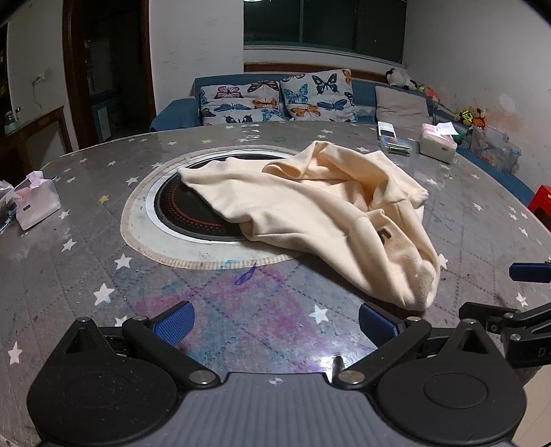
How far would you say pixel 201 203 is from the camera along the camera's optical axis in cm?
31.8

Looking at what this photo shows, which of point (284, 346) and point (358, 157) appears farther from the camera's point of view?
point (358, 157)

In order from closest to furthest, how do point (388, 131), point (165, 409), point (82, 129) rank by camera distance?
point (165, 409), point (388, 131), point (82, 129)

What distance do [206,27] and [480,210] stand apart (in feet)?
7.281

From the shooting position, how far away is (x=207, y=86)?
1684 mm

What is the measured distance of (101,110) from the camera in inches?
94.95

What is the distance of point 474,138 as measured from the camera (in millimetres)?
1564

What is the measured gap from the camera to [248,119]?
5.376ft

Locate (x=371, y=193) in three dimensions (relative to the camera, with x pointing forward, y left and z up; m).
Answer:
(0.284, -0.111, 0.058)

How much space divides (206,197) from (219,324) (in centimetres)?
18.0

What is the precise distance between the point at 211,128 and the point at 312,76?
1629 millimetres

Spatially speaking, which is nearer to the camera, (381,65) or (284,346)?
(284,346)

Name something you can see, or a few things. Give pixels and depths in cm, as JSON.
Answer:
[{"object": "cream garment", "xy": [310, 210], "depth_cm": 27.1}, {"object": "black induction plate", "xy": [183, 210], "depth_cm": 30.7}, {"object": "grey star-patterned round table", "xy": [86, 275], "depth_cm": 21.0}]

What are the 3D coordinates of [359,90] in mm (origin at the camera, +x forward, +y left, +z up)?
(1915, -734, 1357)

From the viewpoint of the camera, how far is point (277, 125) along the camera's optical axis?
0.584 metres

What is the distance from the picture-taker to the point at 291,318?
0.191 meters

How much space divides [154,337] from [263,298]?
13.2cm

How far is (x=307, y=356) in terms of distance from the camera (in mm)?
167
